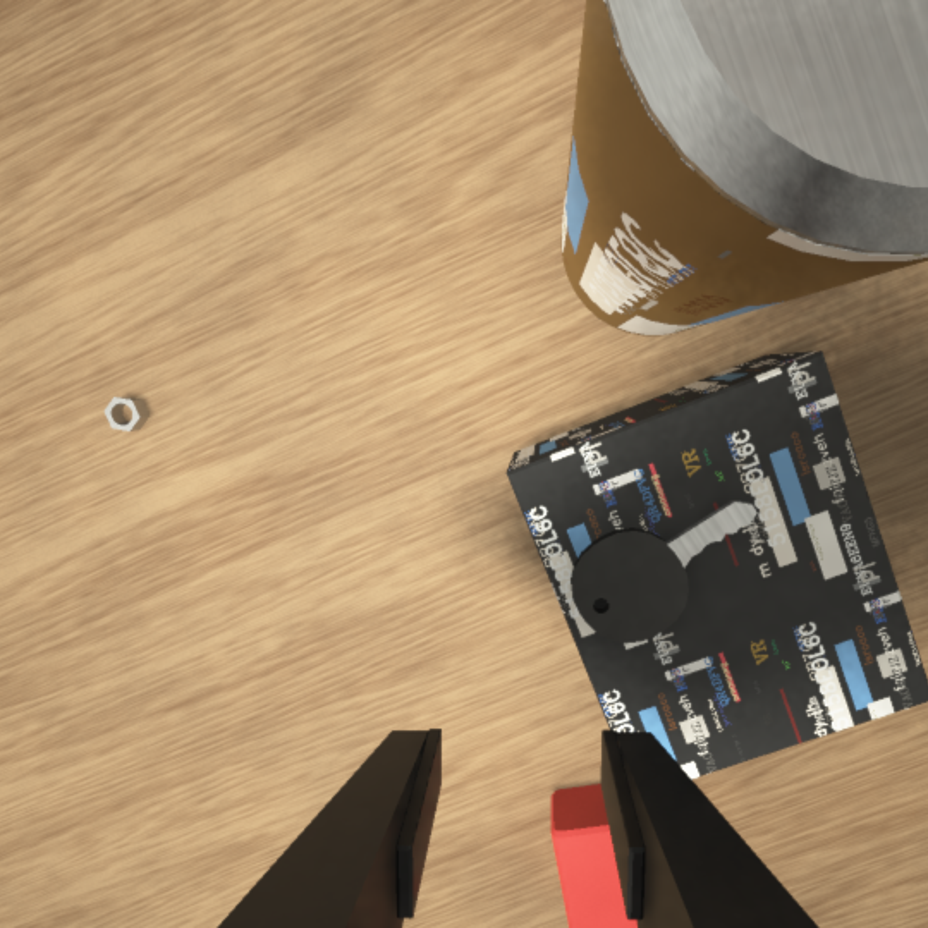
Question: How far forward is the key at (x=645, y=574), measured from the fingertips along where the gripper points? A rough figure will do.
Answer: 4 cm

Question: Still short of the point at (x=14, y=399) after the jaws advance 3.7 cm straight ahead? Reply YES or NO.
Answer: YES

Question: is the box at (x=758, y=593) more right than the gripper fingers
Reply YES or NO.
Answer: YES

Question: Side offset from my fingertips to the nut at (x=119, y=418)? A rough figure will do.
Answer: left by 12 cm

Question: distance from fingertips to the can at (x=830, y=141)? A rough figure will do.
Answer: 10 cm

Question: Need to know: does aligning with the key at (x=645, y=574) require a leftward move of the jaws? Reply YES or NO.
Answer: NO

